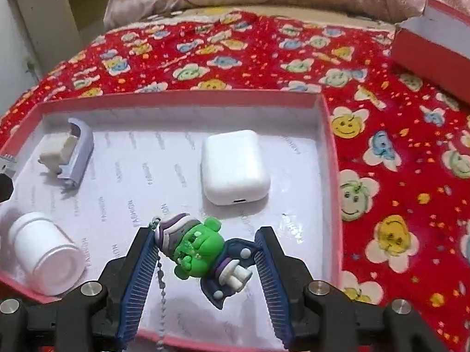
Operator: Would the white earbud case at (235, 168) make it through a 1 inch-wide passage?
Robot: no
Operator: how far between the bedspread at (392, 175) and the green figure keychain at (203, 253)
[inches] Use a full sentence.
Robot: distance from the bedspread at (392, 175) to the green figure keychain at (203, 253) is roughly 6.0 inches
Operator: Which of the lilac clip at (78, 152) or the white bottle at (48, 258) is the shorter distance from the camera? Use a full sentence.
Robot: Of the two, the lilac clip at (78, 152) and the white bottle at (48, 258), the one nearest the camera is the white bottle.
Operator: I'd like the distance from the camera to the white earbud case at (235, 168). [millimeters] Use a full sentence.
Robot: From the lens, the white earbud case at (235, 168) is about 179 millimeters away.
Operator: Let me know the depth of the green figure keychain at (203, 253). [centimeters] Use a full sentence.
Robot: The green figure keychain at (203, 253) has a depth from the camera of 10.7 centimeters.
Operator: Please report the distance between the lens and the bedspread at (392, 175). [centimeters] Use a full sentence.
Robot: The bedspread at (392, 175) has a depth from the camera of 17.4 centimeters.
